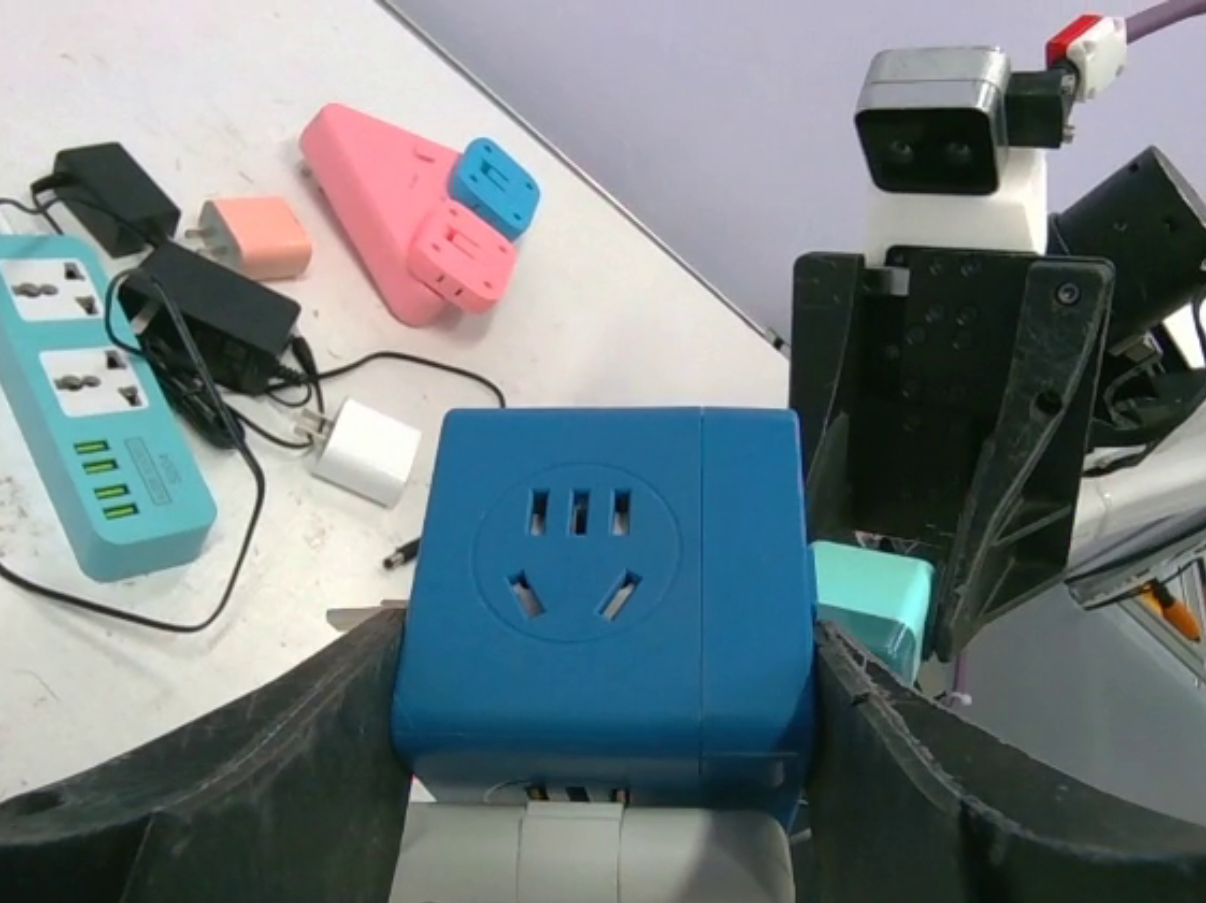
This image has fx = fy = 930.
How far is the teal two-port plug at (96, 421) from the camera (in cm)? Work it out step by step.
Actual size ≈ 16.4 cm
Edges: (11, 234), (163, 569)
Size in pixels = √((163 - 11)² + (569 - 234)²) = 368 px
Depth = focal length · actual size / size in pixels = 930 · 16.4 / 368 = 41.4 cm
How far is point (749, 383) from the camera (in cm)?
74.7
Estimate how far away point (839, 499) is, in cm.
31.2
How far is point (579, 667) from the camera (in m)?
0.127
